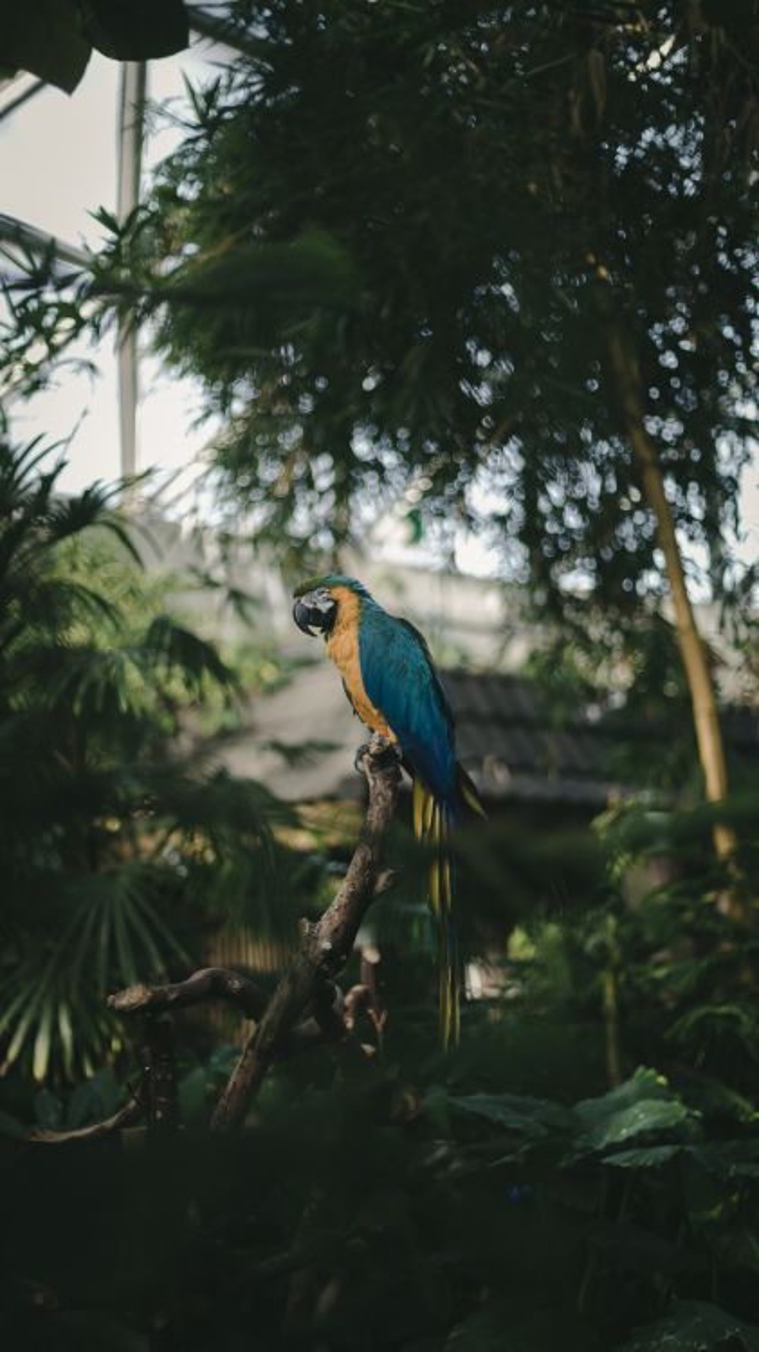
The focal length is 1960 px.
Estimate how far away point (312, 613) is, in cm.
361.0
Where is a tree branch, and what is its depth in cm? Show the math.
Location: (318, 941)
Edge pixels: (228, 1129), (397, 754)
Span in the image = sqrt((397 - 228)**2 + (1129 - 754)**2) = 411 px
Physical span ~ 62.5 cm
Distance = focal length * physical span / span in the image = 1960 * 62.5 / 411 = 298.1 cm
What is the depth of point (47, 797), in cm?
173.7
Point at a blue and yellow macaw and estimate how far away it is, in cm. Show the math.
Location: (404, 721)
Edge pixels: (350, 577), (455, 1039)
Span in the image = sqrt((455 - 350)**2 + (1039 - 577)**2) = 474 px
Physical span ~ 86.9 cm
Distance = focal length * physical span / span in the image = 1960 * 86.9 / 474 = 359.3 cm
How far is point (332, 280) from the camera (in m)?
1.694
